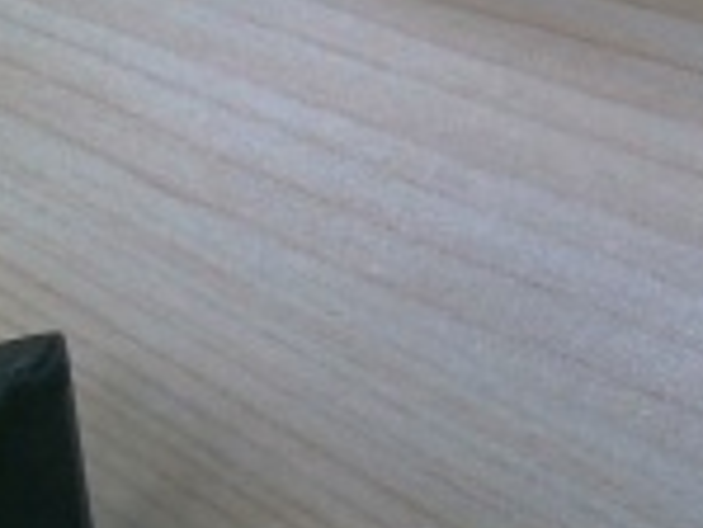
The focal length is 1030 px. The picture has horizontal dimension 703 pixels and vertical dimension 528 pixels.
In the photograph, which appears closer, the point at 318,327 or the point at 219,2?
the point at 318,327

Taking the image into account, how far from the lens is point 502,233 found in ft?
0.364

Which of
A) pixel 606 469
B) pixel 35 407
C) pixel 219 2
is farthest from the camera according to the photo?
pixel 219 2

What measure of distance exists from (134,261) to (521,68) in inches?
1.95

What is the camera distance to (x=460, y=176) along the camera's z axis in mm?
115

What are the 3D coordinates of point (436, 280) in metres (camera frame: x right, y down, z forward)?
(0.009, 0.002, 0.110)

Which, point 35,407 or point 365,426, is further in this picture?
point 365,426

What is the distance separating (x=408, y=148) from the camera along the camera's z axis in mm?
118

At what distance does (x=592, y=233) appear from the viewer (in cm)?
11.0

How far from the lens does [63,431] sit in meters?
0.081

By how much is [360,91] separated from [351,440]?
4.3 centimetres

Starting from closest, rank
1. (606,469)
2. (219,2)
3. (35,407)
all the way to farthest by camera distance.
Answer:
(35,407) → (606,469) → (219,2)

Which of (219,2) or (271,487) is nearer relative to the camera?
(271,487)

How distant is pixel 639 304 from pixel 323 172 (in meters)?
0.038

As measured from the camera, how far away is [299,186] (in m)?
0.117

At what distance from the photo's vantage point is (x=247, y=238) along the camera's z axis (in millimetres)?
115

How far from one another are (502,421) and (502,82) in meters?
0.042

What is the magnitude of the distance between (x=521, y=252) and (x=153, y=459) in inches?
1.70

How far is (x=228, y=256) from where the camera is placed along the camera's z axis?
0.375 ft

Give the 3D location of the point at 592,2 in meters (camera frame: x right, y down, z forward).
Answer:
(0.030, -0.032, 0.124)

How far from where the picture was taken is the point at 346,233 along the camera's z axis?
0.114m

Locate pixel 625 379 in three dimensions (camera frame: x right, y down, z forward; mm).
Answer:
(28, 12, 102)

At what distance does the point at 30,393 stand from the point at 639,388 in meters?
0.057
